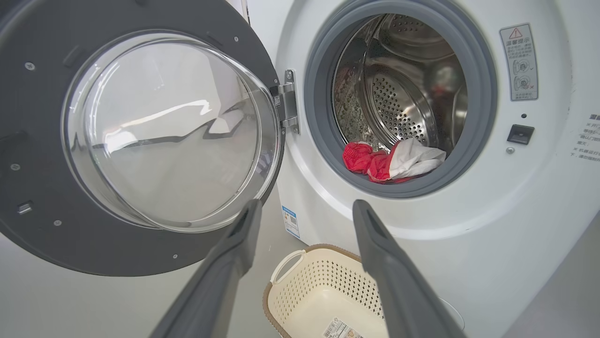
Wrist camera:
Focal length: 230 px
(1) For reaching the perforated steel drum, does the small blue label go up or down in the picture?
Solution: up
(2) Keeping the perforated steel drum where it is, which way must the small blue label be moved to reach it, right or left?
Solution: right
(3) With the small blue label as the reference, is the sticker down or up on screen?
Solution: up
(4) The sticker is where the small blue label has to end up. Which way does it move, left or right?
Solution: right
(5) With the sticker as the destination, does the perforated steel drum travel closer to the camera or farther from the camera?
Solution: closer
(6) Hey, can you tell me whether the small blue label is closer to the camera or farther from it than the sticker?
Solution: farther
